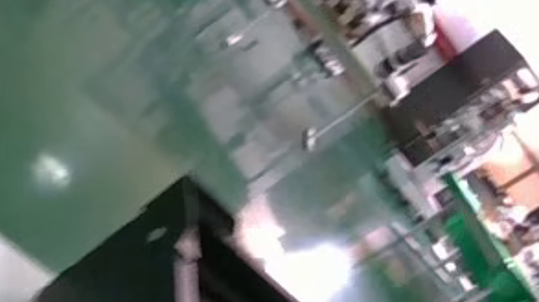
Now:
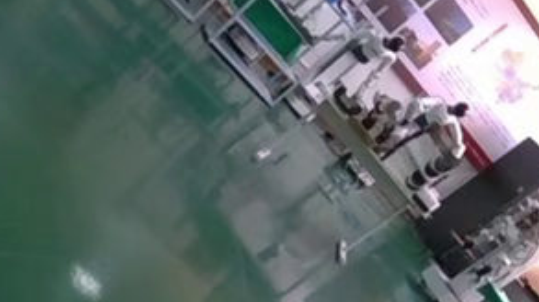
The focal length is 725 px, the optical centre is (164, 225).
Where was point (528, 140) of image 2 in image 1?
[495, 32]
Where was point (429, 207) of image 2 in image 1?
[396, 95]
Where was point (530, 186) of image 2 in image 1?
[494, 78]
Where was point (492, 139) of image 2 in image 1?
[461, 28]
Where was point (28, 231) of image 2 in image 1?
[2, 112]
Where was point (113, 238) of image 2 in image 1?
[85, 121]
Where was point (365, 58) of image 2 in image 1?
out of view
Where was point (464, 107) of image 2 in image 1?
out of view
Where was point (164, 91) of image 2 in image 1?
out of view
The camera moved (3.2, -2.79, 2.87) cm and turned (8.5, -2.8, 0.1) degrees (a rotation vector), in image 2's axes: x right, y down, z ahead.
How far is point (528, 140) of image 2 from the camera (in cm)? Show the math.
In image 1: (495, 32)
Lens distortion: small
Corrected for the turn = (495, 32) rotated by (-8.5, 2.8, -0.1) degrees = (529, 140)
Disparity in x = 529 - 528 = 1 px, too small to triangulate
Estimated depth: about 771.8 cm
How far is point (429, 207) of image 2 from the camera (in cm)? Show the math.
In image 1: (396, 95)
Lens distortion: small
Corrected for the turn = (396, 95) rotated by (-8.5, 2.8, -0.1) degrees = (432, 202)
Disparity in y = 202 - 207 = -5 px, too small to triangulate
Estimated depth: about 486.3 cm
